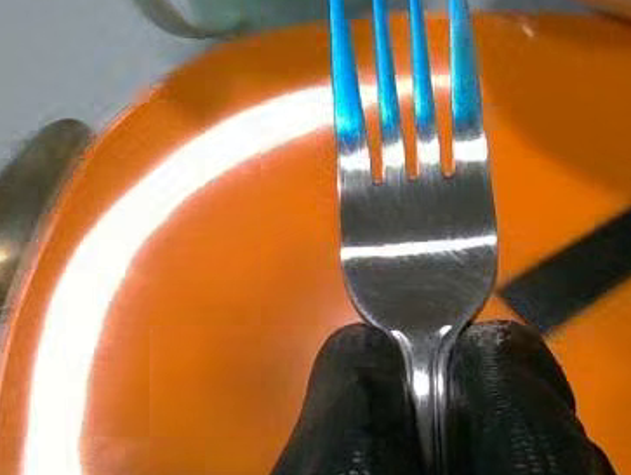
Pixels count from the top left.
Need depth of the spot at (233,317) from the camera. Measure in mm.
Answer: Around 179 millimetres.
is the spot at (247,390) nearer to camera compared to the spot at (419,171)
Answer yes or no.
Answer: No.
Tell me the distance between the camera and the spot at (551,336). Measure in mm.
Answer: Around 154 millimetres.
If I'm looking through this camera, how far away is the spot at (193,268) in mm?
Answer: Around 190 millimetres.
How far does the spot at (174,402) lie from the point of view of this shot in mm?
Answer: Around 167 millimetres.
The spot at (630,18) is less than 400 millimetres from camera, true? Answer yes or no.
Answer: Yes.
